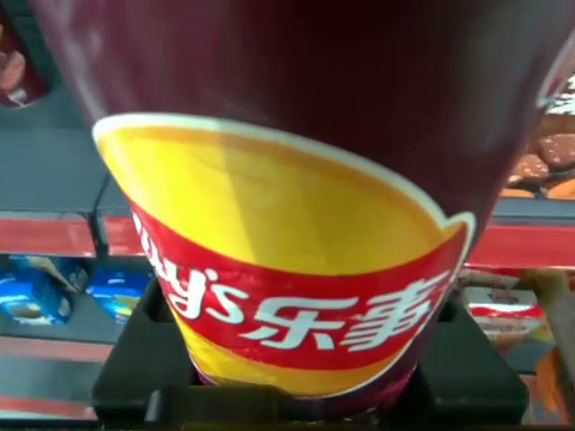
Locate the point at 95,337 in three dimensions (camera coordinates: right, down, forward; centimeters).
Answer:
(-36.5, 23.1, 72.6)

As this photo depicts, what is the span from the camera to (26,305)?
2.190 ft

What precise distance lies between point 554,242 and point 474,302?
0.817ft

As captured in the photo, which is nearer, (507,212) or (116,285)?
(507,212)

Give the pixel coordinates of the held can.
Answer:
[285,216]

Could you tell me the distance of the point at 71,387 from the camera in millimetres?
1031

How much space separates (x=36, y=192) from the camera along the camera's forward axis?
39.9 cm

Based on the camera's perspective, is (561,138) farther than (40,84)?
No

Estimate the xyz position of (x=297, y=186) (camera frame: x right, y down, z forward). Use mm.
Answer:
(1, -3, 44)

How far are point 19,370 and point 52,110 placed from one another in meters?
0.946

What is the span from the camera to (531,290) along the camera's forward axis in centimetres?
58.7

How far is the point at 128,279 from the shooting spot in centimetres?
63.9

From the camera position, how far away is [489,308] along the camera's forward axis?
1.910ft

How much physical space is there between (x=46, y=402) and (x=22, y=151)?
35.31 inches

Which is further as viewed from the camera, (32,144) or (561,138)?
(32,144)

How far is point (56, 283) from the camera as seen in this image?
71.3 centimetres

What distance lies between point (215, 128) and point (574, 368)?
0.408 m

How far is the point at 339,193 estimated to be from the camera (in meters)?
0.045
